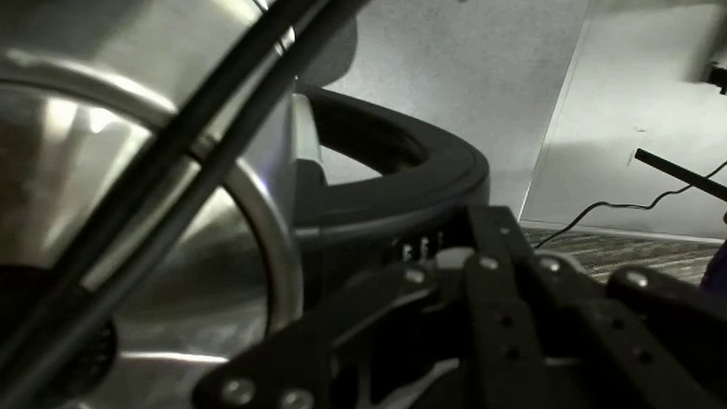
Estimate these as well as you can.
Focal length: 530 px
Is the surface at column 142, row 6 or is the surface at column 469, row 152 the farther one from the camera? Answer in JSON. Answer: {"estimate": "surface at column 469, row 152"}
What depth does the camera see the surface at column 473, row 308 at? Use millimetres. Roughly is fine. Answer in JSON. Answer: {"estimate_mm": 102}
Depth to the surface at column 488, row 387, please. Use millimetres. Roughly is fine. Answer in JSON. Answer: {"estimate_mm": 79}
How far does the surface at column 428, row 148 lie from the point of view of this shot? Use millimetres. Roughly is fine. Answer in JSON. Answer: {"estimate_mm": 226}
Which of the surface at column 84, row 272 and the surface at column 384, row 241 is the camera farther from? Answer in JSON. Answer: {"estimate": "surface at column 384, row 241"}
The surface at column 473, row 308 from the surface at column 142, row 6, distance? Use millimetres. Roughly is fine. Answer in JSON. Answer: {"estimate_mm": 130}
